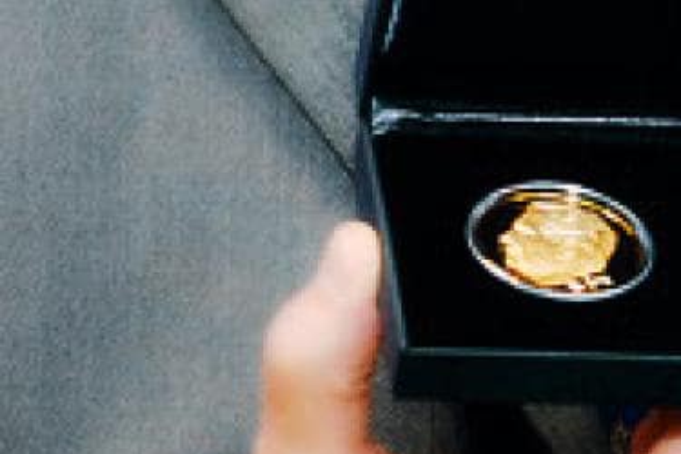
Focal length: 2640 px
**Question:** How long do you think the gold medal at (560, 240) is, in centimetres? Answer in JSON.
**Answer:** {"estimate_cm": 4.0}

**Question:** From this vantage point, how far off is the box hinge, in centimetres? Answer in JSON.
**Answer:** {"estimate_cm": 60.3}

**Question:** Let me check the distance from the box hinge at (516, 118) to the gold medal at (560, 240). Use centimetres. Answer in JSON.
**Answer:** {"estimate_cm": 4.1}

